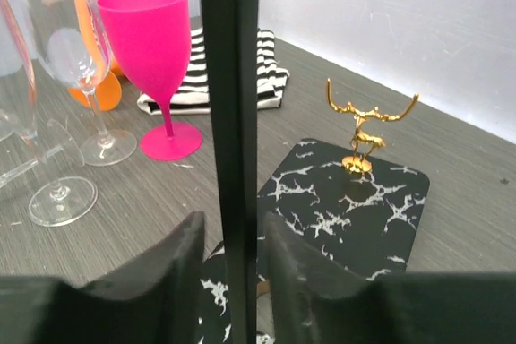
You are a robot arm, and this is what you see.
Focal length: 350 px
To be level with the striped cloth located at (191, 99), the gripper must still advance 301 mm.
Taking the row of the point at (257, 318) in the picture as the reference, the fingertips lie above it.
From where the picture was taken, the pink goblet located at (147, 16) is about 294 mm away.
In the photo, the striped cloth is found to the left of the gripper.
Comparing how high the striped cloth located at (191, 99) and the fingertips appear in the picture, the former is higher.
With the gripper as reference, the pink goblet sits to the left.
